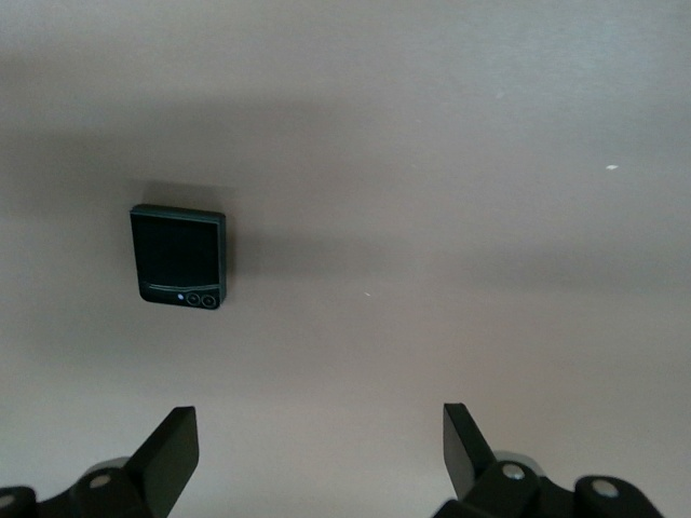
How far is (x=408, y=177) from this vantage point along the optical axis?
0.31 meters

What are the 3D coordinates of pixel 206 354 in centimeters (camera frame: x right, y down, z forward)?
(-13.2, 8.8, 38.9)

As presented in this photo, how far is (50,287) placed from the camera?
1.213ft

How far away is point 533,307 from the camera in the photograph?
349 mm

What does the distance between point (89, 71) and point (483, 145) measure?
28.8 centimetres

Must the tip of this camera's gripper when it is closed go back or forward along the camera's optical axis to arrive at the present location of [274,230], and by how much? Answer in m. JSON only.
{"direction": "forward", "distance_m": 0.172}

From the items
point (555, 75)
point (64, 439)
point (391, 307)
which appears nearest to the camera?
point (555, 75)

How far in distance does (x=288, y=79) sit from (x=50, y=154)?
19.8cm

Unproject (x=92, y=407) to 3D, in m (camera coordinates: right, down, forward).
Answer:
(-0.261, 0.150, 0.423)

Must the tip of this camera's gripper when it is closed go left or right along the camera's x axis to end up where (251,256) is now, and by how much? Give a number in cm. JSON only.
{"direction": "left", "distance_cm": 7.0}

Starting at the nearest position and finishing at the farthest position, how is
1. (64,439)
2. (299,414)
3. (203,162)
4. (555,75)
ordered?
(555,75)
(203,162)
(299,414)
(64,439)

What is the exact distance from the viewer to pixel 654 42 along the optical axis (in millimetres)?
269

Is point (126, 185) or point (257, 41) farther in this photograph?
point (126, 185)

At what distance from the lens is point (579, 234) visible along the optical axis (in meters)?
0.32

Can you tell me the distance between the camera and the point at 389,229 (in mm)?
330

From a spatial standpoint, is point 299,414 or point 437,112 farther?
point 299,414

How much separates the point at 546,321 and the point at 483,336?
54 millimetres

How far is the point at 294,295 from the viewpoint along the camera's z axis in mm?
358

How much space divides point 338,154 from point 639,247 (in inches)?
9.65

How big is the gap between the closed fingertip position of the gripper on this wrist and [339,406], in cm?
25.2

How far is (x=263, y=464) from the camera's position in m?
0.44

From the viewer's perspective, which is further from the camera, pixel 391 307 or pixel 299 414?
pixel 299 414

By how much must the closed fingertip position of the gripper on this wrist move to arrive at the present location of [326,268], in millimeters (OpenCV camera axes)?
(-7, -54, 183)

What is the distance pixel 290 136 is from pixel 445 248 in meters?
0.15

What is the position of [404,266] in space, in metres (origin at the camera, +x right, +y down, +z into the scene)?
(0.046, 0.004, 0.342)

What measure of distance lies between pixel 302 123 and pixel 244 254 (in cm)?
11.6

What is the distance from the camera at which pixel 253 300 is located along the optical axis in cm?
36.3
